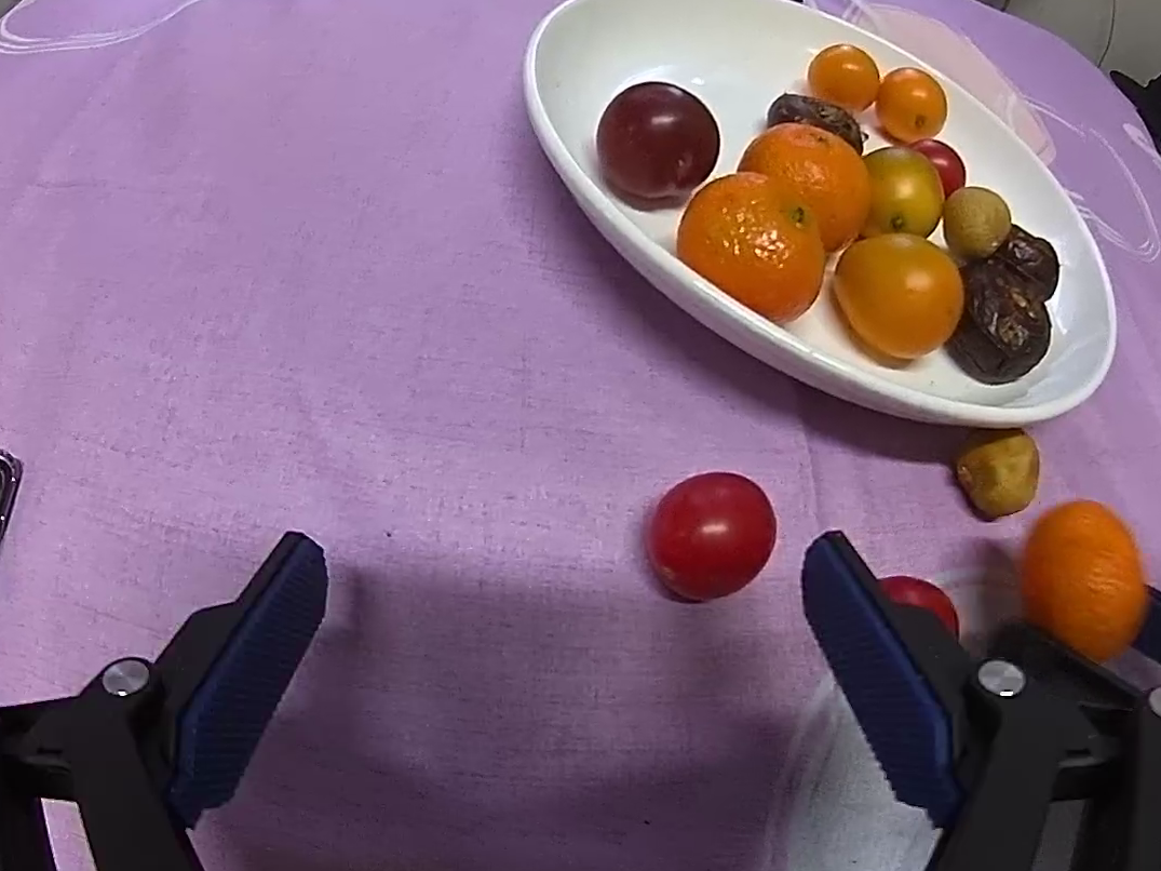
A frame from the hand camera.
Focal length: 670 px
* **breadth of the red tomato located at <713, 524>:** 0.030 m
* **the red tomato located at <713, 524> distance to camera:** 0.137 m
